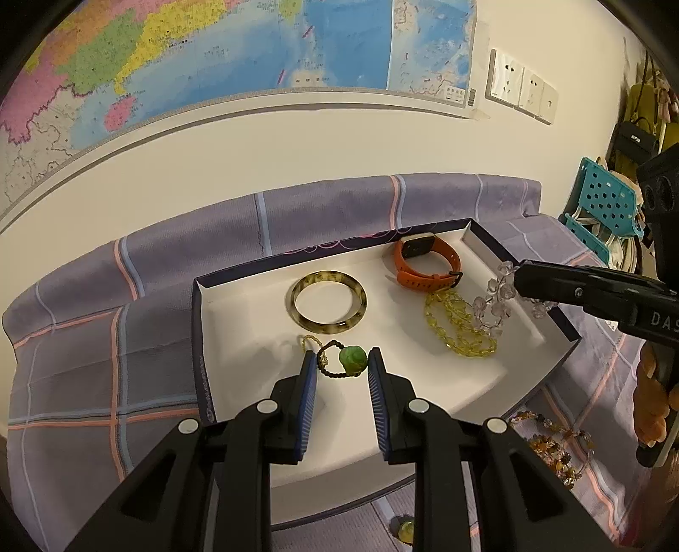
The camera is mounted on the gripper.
Of the orange watch and the green bead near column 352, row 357, the more compact one in real life is the green bead.
Horizontally in the image, the orange watch is, relative to the white tray near column 251, row 336, to the right.
Vertical direction of the orange watch from the green bead in the frame: up
